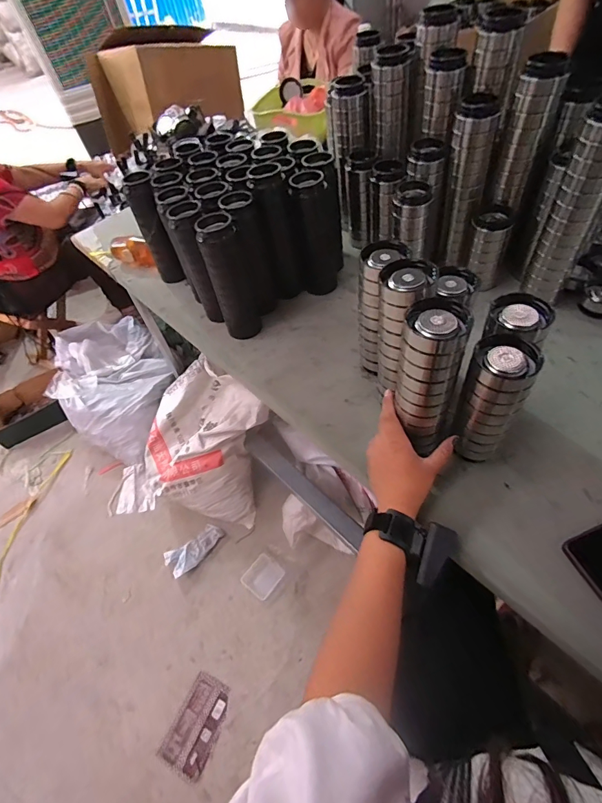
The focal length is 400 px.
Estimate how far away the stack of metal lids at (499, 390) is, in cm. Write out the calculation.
Edge pixels: (518, 337), (459, 456)
Physical span: about 15.6 cm
Span in pixels = sqrt((518 - 459)^2 + (456 - 337)^2) = 133 px
Depth = focal length * physical span / span in pixels = 400 * 15.6 / 133 = 46.9 cm
